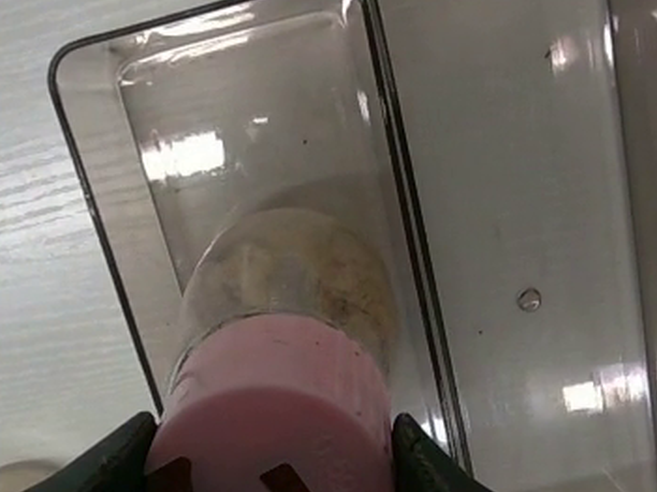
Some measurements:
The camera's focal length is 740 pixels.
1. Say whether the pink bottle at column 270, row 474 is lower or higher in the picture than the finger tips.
lower
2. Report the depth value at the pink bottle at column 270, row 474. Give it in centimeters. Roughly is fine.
13 centimeters
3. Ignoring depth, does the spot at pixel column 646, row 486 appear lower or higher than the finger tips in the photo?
lower
